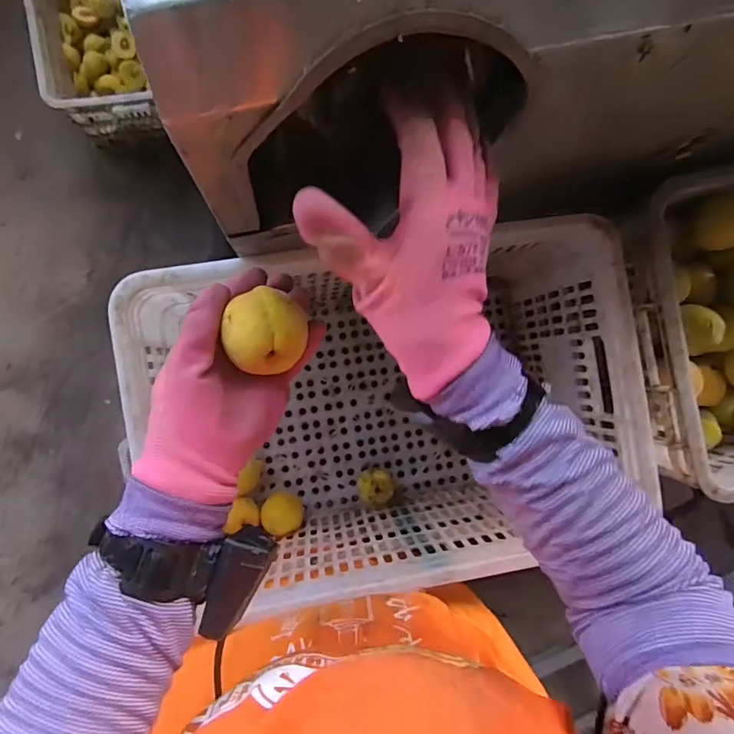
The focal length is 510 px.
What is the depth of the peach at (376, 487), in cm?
74.0
